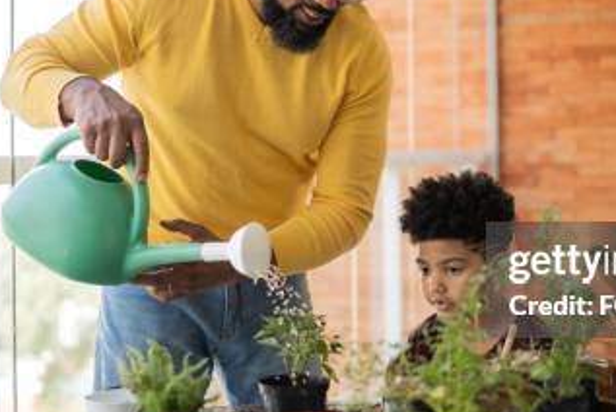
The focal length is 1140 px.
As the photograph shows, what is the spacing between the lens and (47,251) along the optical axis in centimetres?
139

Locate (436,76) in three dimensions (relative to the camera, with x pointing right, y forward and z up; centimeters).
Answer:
(59, 522, 59)

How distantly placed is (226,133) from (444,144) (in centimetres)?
343

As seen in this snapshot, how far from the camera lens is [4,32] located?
2.19 meters

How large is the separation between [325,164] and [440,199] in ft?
1.33

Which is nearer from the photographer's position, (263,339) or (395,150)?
(263,339)

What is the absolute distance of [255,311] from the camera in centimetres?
185

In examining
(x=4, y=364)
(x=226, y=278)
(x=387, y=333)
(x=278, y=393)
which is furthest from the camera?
(x=387, y=333)

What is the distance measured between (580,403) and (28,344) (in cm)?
165

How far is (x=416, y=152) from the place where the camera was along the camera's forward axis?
4.95 meters

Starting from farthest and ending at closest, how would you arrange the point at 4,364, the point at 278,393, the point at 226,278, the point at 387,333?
the point at 387,333 > the point at 4,364 > the point at 226,278 > the point at 278,393

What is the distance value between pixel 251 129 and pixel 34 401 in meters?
1.32

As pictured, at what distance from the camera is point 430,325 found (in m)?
2.00

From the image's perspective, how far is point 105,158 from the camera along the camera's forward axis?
139 centimetres

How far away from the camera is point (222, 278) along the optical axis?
1.66m

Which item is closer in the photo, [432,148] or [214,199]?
[214,199]

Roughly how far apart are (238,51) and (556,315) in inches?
29.8

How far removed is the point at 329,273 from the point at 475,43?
58.6 inches

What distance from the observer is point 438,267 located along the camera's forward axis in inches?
88.2

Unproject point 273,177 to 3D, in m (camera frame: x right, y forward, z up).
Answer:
(-0.06, 1.92, 0.05)

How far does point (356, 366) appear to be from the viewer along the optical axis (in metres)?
1.31

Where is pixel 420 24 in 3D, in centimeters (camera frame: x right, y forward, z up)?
(51, 515, 83)
